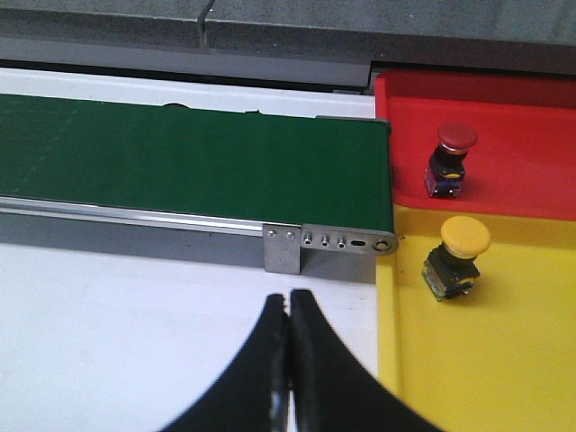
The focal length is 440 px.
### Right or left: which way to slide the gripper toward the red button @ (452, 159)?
right

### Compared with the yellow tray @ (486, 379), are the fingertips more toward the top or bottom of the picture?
top

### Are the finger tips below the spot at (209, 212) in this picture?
yes

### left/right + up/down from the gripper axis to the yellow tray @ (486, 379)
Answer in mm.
right: 153 millimeters, down: 178 millimeters

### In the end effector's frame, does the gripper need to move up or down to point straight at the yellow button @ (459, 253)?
down

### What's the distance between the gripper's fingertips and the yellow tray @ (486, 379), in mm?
about 297 millimeters

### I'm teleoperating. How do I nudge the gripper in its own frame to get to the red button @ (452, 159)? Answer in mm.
right: 161 millimeters, down: 42 millimeters, forward: 335 millimeters

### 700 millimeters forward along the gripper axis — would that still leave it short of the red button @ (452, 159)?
no

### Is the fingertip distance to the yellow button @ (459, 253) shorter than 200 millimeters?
no

